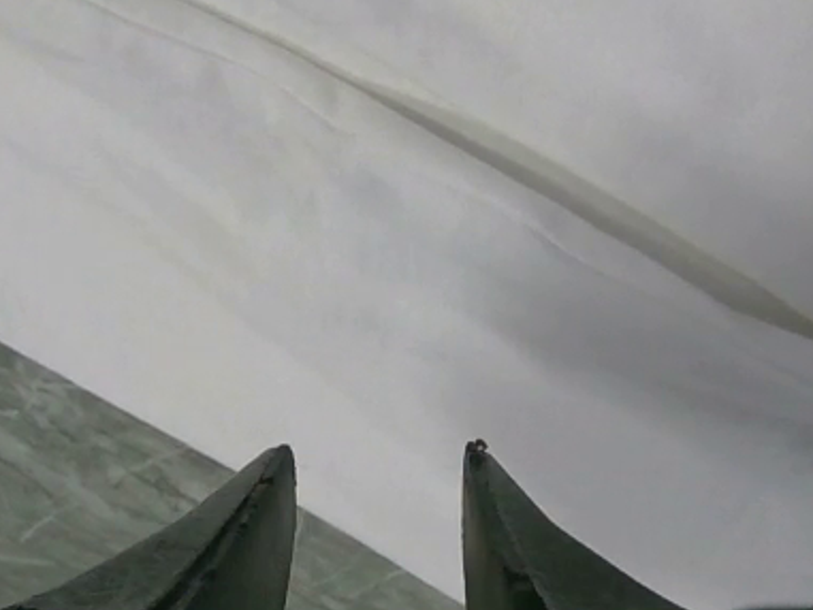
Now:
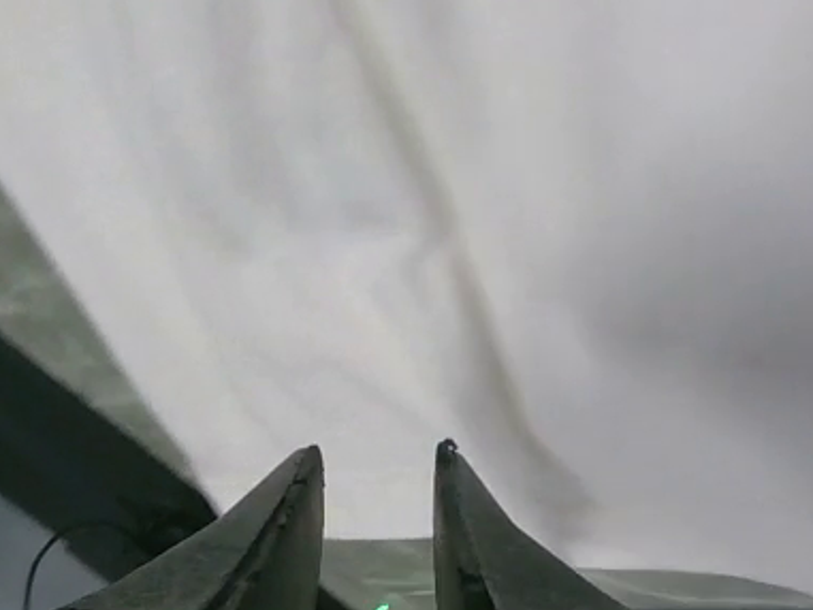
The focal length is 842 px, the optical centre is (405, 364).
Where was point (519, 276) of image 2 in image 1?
hidden
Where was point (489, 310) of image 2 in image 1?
hidden
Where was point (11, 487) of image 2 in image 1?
out of view
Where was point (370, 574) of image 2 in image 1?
out of view
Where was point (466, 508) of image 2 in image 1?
on the gripper
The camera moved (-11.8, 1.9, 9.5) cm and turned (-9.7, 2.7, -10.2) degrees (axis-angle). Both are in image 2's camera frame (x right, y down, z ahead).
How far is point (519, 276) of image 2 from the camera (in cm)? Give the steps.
Match in image 1: hidden, so can't triangulate
Estimated depth ≈ 18.8 cm
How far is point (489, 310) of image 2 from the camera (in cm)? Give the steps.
Match in image 1: hidden, so can't triangulate
Estimated depth ≈ 19.9 cm
